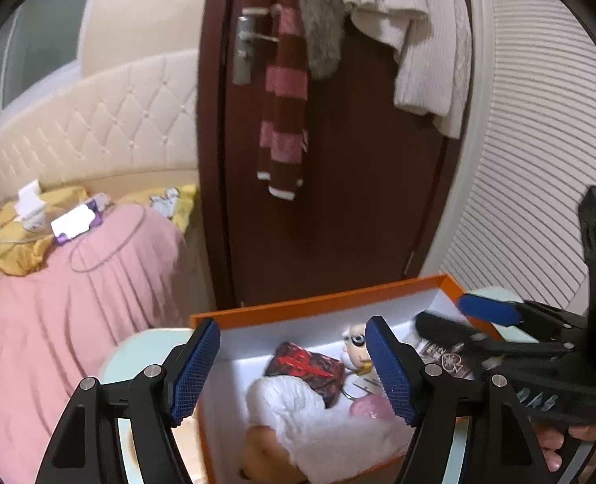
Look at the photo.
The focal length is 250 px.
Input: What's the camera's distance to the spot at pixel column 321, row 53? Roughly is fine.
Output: 17 inches
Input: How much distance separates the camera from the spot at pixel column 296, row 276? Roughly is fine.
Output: 34 inches
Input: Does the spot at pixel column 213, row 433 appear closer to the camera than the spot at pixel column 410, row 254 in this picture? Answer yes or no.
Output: yes
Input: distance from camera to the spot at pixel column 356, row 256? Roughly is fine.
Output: 33 inches
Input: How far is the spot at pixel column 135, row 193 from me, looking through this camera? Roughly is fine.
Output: 24 inches
